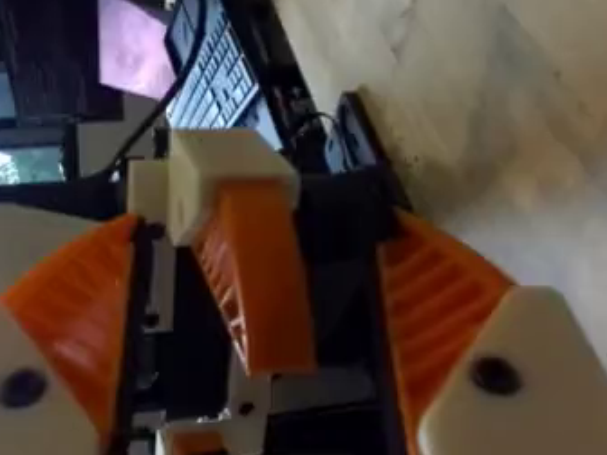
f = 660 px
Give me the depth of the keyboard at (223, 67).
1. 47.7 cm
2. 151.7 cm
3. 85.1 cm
3.
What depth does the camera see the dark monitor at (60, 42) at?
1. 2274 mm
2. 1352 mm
1.
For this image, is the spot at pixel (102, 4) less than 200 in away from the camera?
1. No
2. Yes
2.
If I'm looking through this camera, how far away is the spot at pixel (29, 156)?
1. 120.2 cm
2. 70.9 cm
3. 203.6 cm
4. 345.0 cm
4.
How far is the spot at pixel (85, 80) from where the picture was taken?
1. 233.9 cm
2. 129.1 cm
1.
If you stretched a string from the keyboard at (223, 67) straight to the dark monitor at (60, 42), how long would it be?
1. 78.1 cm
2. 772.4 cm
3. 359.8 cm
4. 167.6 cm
4.
